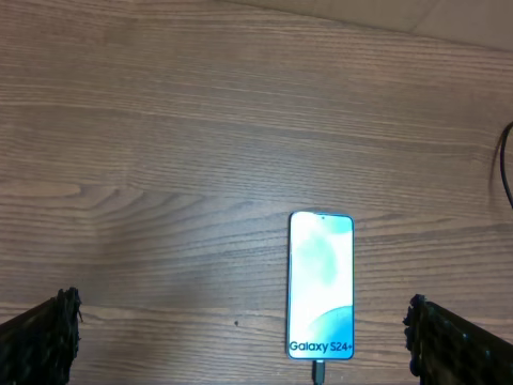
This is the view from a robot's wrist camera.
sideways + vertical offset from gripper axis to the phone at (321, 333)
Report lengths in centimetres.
8.0 centimetres to the right, then 22.7 centimetres down
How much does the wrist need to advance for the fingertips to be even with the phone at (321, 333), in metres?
0.197 metres
